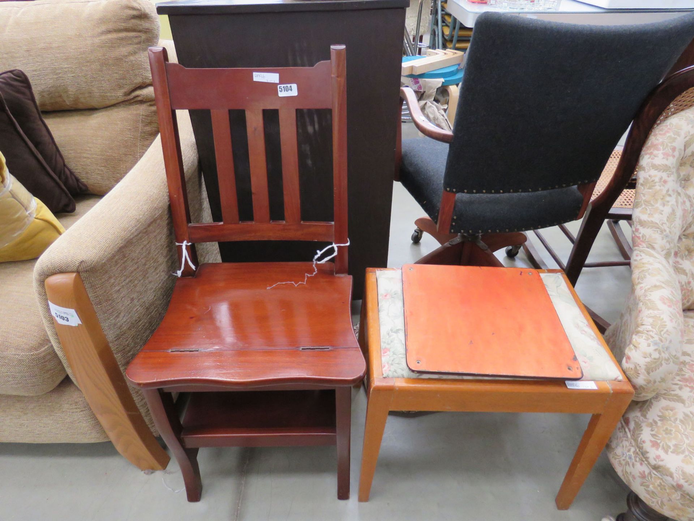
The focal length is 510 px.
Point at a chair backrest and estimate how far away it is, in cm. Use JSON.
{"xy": [253, 104], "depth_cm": 97.1}
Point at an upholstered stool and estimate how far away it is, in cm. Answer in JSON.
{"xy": [488, 391], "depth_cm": 88.2}
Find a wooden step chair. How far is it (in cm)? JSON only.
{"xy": [251, 310], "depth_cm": 98.5}
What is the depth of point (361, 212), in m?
1.30
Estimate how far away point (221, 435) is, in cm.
98.9
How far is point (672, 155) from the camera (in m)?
0.99
